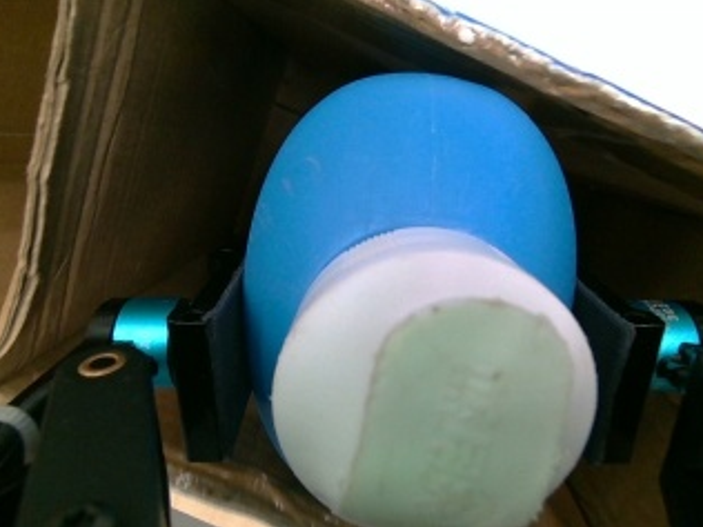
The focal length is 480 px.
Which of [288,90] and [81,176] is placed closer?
[81,176]

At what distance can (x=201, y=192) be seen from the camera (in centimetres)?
17.7

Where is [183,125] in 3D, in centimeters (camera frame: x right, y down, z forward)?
(-4.8, -4.0, 13.8)

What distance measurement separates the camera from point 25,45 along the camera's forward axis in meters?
0.196

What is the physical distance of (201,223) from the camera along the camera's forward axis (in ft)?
0.624

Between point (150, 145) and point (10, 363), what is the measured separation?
0.059 m

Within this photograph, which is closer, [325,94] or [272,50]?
[272,50]

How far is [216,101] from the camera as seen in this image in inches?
6.22

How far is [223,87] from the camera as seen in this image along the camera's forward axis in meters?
0.159

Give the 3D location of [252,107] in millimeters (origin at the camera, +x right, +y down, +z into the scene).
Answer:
(-41, -65, 200)

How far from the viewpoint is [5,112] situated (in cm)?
19.9

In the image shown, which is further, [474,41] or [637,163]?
[637,163]

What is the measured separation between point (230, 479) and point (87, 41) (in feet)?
0.265

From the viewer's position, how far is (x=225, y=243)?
24.0 cm

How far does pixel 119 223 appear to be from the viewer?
0.120 meters

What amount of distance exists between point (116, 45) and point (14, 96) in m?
0.148

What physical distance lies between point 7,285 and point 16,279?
0.179 ft
